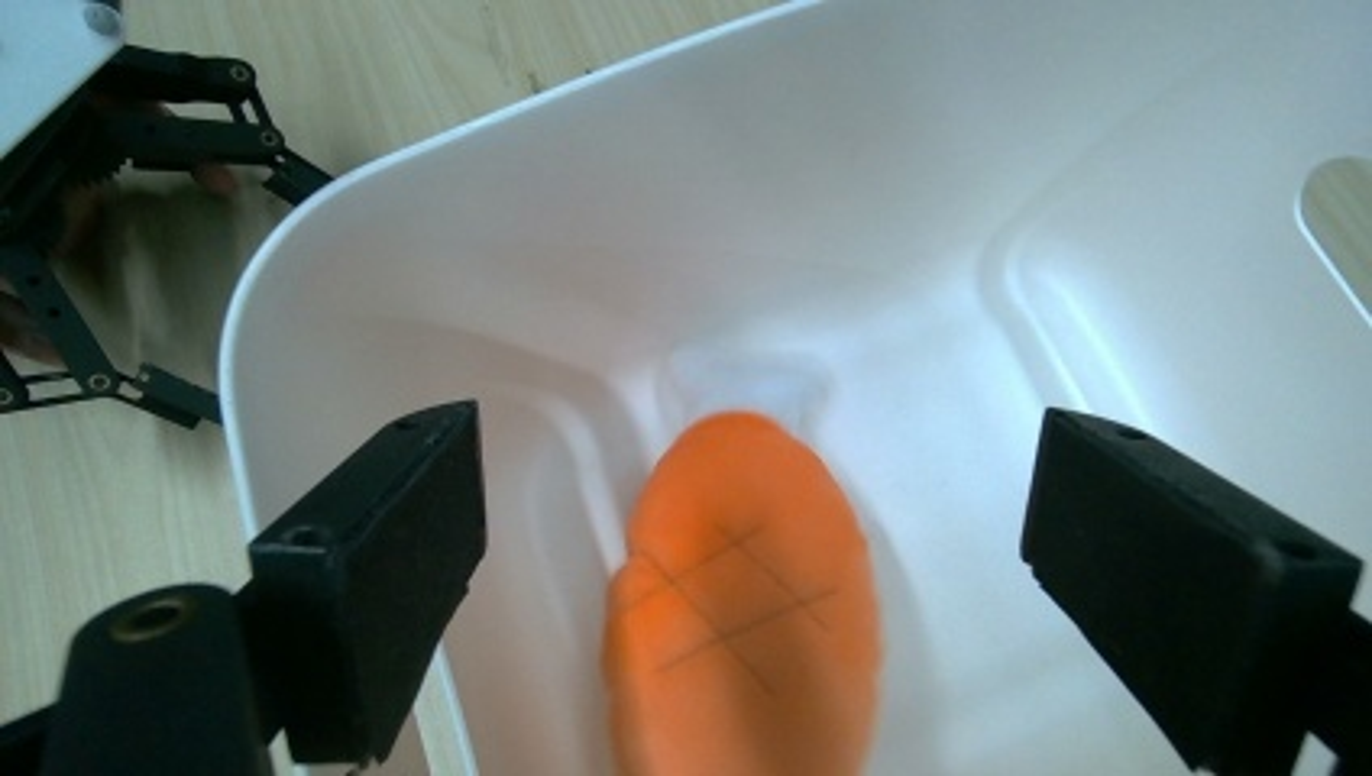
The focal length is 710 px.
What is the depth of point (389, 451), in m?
0.08
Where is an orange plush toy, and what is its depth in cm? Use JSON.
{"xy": [745, 628], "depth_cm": 17.3}
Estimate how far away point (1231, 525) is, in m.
0.07
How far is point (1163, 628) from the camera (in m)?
0.07
